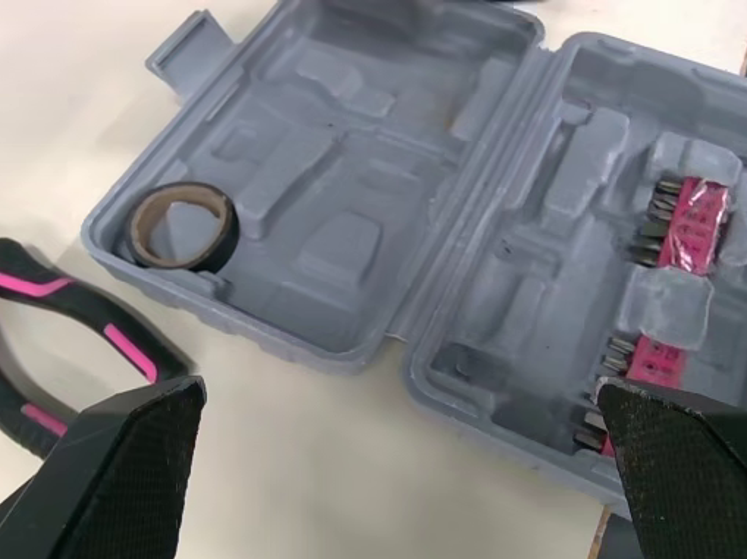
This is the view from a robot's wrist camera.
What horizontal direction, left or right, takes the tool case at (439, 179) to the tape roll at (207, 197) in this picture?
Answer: left
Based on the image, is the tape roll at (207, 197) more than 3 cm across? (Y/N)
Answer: Y
